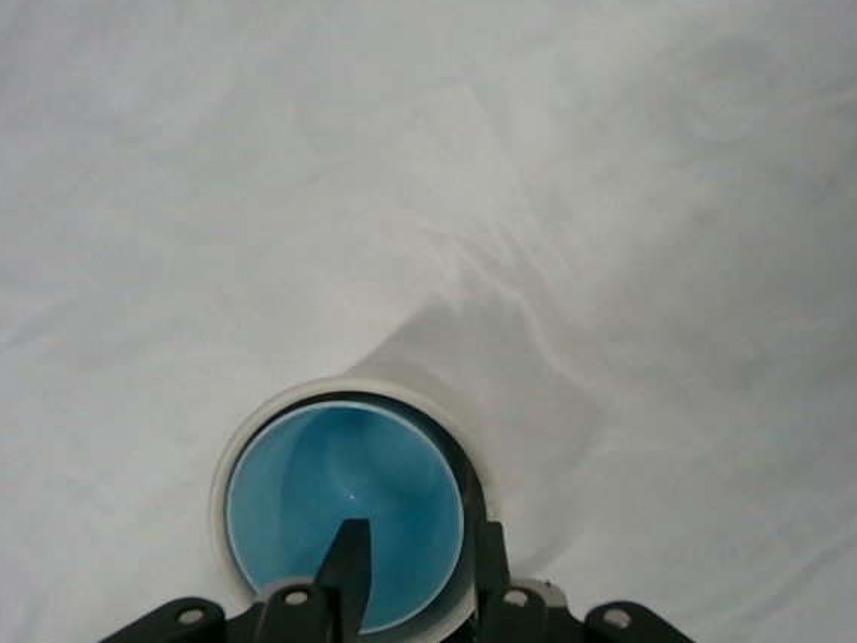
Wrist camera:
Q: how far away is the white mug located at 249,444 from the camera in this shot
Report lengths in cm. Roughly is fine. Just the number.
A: 18
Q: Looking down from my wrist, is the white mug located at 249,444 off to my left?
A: Yep.
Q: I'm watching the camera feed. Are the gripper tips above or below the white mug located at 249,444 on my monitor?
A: Below.
